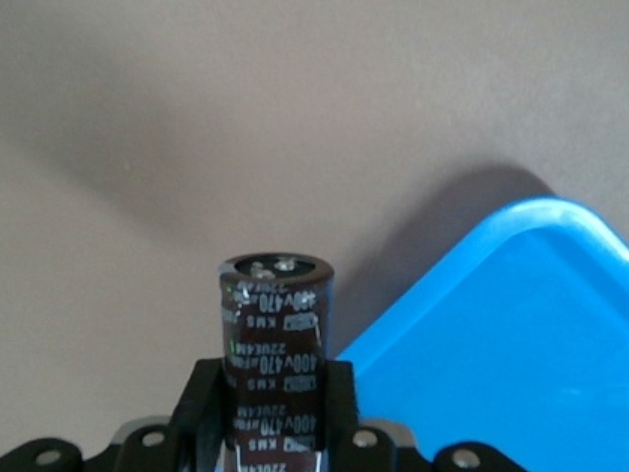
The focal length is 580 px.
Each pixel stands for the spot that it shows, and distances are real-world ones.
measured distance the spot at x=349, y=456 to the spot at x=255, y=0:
0.186 metres.
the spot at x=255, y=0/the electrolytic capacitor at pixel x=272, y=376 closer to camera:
The electrolytic capacitor at pixel x=272, y=376.
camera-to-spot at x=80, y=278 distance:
0.280 metres.
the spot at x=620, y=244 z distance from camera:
0.251 metres.
